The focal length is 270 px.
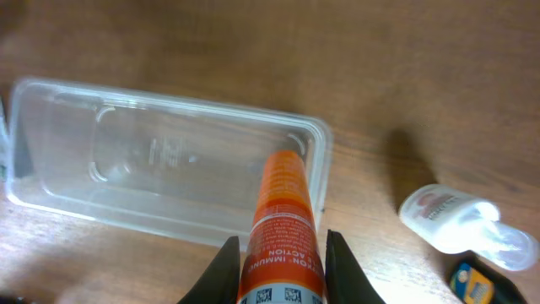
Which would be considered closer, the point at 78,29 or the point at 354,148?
the point at 354,148

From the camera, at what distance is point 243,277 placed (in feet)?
0.215

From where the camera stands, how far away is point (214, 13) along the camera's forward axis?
35.1cm

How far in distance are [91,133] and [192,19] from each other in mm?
207

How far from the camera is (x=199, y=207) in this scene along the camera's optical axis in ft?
1.197

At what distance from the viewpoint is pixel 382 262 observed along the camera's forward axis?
1.132 ft

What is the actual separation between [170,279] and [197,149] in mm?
183

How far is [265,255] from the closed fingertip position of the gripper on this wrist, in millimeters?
14

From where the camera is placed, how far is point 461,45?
325 millimetres

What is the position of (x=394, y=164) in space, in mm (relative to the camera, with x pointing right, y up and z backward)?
(157, -16, -338)

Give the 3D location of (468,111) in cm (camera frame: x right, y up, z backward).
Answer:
(24.3, 4.8, -32.7)

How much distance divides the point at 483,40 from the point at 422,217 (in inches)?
8.89

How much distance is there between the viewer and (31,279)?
39.5 centimetres

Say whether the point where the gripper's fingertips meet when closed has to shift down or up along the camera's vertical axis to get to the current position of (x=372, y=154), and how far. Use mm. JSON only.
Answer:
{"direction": "up", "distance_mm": 31}

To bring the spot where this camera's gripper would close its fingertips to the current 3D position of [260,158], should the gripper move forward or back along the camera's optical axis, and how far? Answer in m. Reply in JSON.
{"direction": "forward", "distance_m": 0.259}

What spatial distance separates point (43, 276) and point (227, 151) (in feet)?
1.079

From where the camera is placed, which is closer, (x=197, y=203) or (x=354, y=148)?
(x=354, y=148)

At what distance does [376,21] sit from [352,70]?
0.216 ft

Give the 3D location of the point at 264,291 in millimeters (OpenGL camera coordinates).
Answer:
(-1, -35, -68)

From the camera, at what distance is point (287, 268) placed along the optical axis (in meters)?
0.075

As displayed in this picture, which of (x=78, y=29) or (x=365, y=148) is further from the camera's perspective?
(x=78, y=29)

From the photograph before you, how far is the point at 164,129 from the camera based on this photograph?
1.194 feet

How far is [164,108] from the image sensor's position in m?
0.363

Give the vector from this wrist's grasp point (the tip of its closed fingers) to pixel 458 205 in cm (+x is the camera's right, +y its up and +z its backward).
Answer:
(17.8, -1.6, -15.8)

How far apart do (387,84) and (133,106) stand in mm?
330
